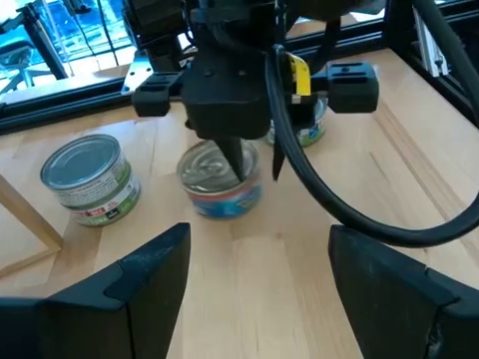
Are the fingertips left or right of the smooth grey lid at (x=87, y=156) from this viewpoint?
right
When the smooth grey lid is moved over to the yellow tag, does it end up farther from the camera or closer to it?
closer
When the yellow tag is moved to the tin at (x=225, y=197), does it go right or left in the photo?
left
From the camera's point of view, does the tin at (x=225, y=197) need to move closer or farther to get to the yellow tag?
closer
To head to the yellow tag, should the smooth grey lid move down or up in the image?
up
